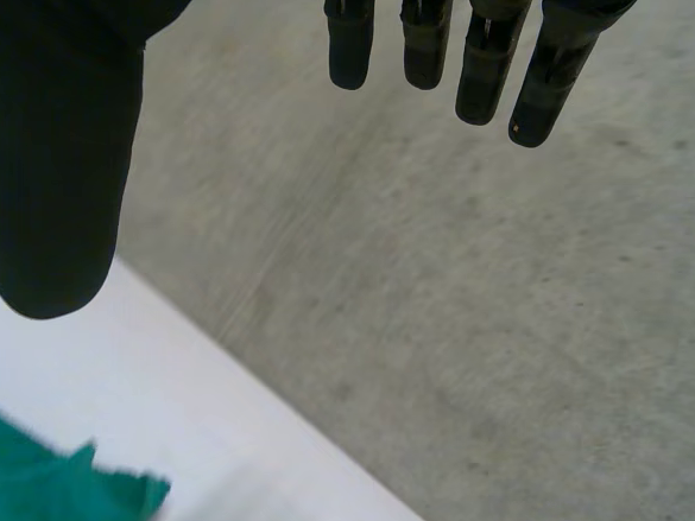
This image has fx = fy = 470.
closer to camera (the surface at (x=637, y=304) vs the surface at (x=168, y=148)) = The surface at (x=637, y=304).
distance between the surface at (x=652, y=164) and the surface at (x=637, y=304) = 175 millimeters.
the surface at (x=334, y=293) / the surface at (x=168, y=148) distance = 375 millimeters.
sensor-to-surface at (x=371, y=279) distance = 683 millimeters.
